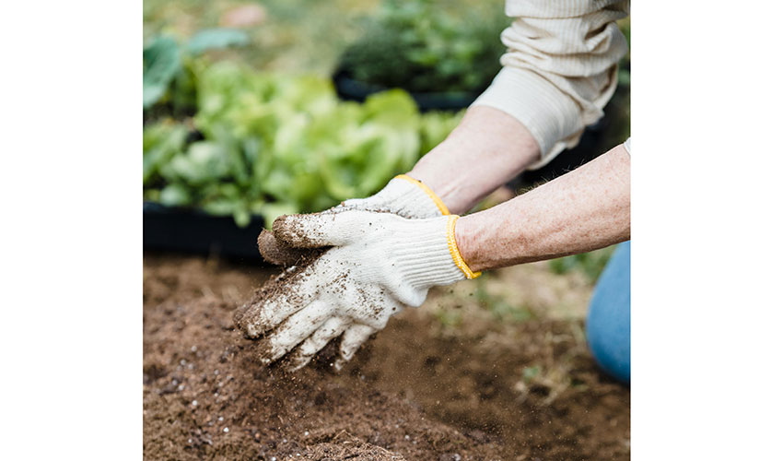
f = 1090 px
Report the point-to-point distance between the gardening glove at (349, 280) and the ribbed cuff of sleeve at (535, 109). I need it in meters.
0.262
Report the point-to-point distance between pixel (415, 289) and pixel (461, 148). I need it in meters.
0.158
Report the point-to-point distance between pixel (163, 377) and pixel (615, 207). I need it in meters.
0.504
